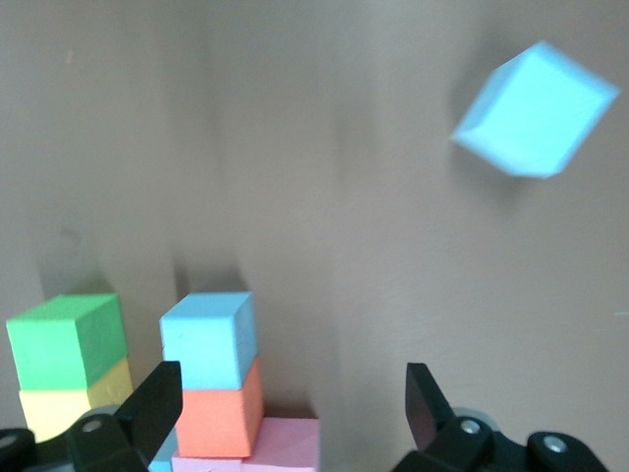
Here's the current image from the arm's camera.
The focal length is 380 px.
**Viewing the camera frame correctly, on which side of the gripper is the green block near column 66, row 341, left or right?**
left

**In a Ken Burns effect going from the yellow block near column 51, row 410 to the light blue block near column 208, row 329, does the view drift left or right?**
right

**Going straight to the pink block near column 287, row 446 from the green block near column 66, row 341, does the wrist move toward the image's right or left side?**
right

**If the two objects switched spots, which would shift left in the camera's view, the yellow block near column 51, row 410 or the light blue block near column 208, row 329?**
the light blue block

